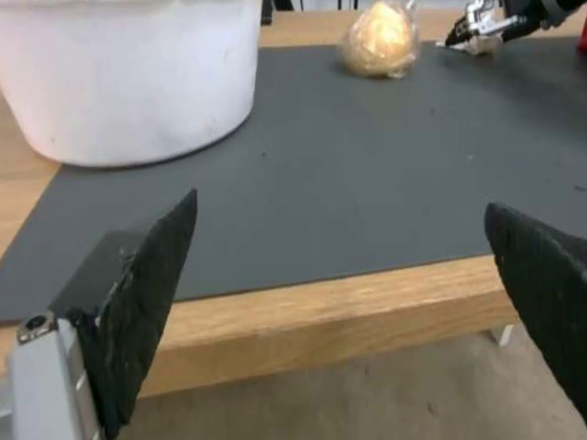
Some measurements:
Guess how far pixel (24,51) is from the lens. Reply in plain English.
Somewhere near 8.9 inches.
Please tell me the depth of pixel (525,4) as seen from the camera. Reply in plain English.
It's roughly 16.8 inches from the lens.
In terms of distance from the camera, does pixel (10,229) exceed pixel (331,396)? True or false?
False
